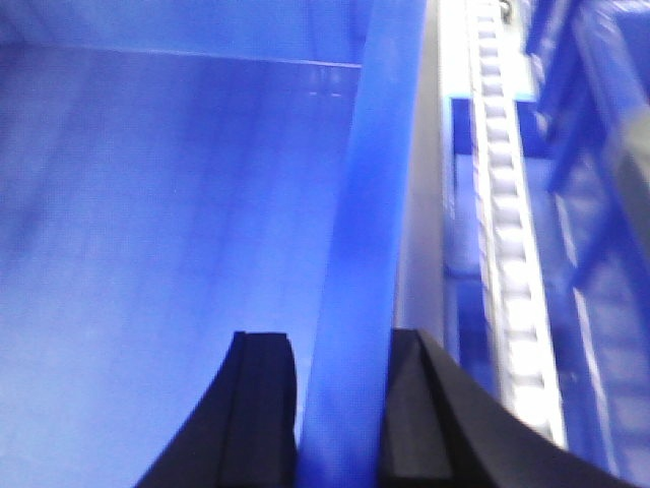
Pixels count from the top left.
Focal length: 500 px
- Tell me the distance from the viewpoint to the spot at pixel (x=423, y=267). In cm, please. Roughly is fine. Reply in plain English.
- That's 34 cm.
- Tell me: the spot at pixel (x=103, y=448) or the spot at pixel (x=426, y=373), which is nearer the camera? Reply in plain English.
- Closer: the spot at pixel (x=426, y=373)
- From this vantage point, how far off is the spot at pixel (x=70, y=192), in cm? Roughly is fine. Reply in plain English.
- Somewhere near 31 cm.
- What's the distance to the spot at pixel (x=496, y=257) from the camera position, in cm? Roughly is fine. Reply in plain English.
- 40 cm or so.
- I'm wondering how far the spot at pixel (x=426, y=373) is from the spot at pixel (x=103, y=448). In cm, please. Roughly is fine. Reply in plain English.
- 21 cm
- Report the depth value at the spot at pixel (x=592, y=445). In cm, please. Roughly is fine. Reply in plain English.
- Depth: 33 cm.
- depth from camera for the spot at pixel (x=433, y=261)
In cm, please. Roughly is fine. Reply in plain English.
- The camera is 35 cm from the spot at pixel (x=433, y=261).
